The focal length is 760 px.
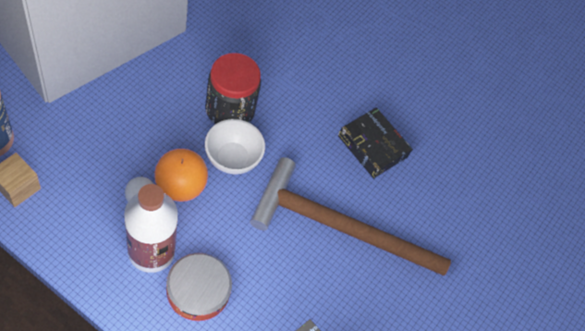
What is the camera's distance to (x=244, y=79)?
1.059 m

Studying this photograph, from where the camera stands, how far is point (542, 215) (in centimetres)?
114.4

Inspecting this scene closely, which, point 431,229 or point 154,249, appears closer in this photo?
point 154,249

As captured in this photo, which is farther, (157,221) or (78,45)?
(78,45)

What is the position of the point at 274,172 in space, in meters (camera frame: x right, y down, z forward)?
(-0.025, 0.010, 1.082)

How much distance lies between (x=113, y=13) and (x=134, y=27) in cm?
6.2

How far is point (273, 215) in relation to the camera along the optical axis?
3.459ft

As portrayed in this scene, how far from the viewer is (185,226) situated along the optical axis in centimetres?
104.2

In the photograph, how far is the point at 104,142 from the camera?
3.559 feet

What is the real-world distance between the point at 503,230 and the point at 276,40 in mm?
458

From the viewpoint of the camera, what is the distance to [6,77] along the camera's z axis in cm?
111.1

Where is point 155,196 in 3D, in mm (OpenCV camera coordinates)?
(-159, 36, 874)

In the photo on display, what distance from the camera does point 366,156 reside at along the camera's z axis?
1113 millimetres

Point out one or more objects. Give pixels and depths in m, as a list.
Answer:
- hammer [336,221]: 1.057 m
- jar [233,89]: 1.048 m
- box [374,142]: 1.126 m
- bowl [235,146]: 1.112 m

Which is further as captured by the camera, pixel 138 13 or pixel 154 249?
pixel 138 13

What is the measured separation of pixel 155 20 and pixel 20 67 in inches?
8.32

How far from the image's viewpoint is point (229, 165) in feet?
3.592

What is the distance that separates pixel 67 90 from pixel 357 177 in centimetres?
44.7
